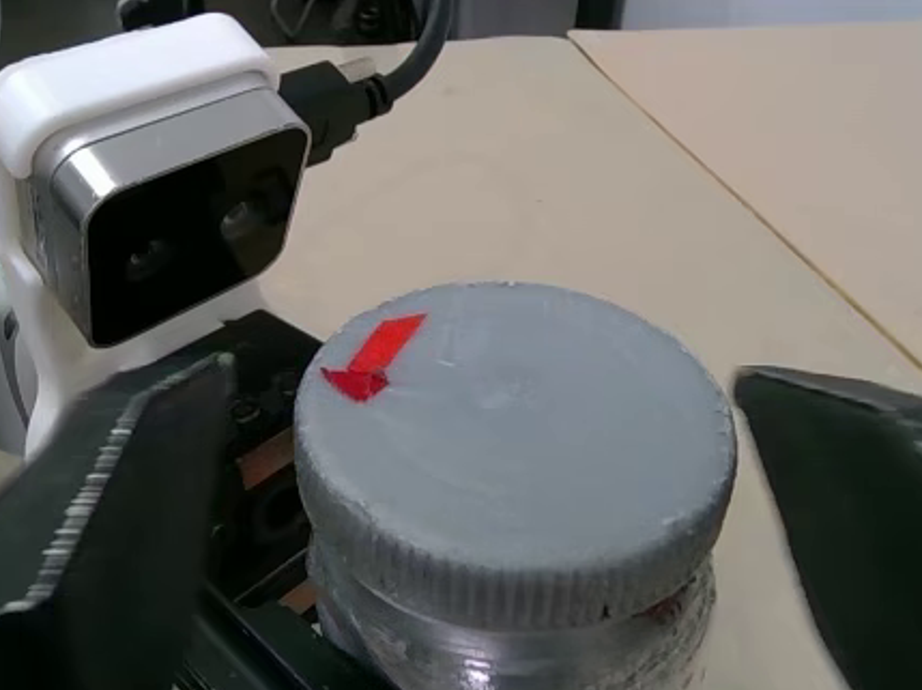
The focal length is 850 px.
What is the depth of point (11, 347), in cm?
20.1
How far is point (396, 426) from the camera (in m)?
0.090
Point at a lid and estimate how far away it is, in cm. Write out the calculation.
Position in the image: (514, 437)
Endpoints: (297, 456), (733, 456)
Apparent span = 733 − 297 = 436 px
Actual span ≈ 4.6 cm
Distance = focal length × actual span ÷ apparent span = 850 × 4.6 ÷ 436 = 9.0 cm
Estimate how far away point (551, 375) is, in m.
0.097
